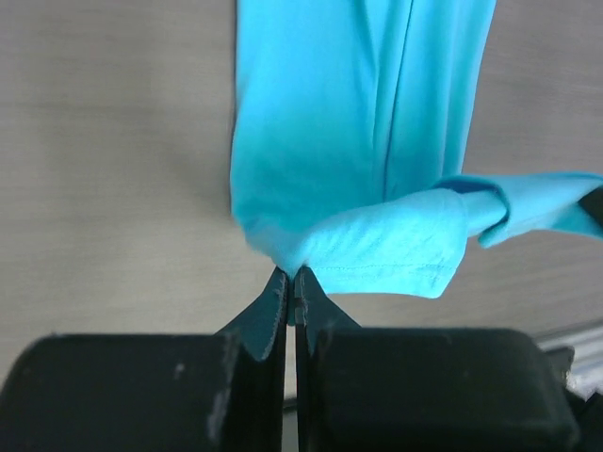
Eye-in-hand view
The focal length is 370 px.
* **the spot at 325,302 distance from lens (centimeters):** 10.3
* **more distant of the spot at 171,169 / the hem near 283,254:** spot at 171,169
* **Euclidean the hem near 283,254–the spot at 356,407 (centimeters):** 12.4
* **distant one of the spot at 512,132, the spot at 356,407:** spot at 512,132
